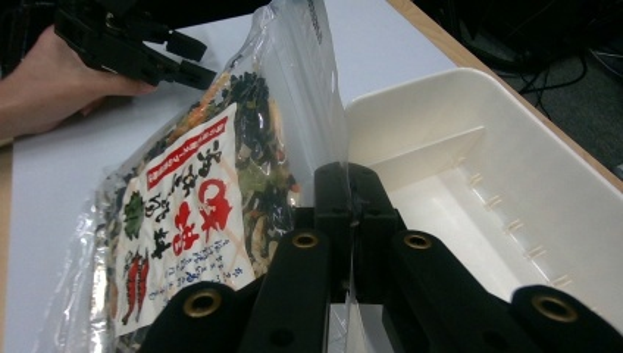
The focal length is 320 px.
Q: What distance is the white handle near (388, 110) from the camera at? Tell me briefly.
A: There isn't a white handle in this view.
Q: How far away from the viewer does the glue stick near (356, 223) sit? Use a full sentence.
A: I don't see the glue stick anywhere in the frame.
Q: Depth estimate for the tray near (469, 169), please. Tell me briefly.
A: Somewhere near 11.8 inches.
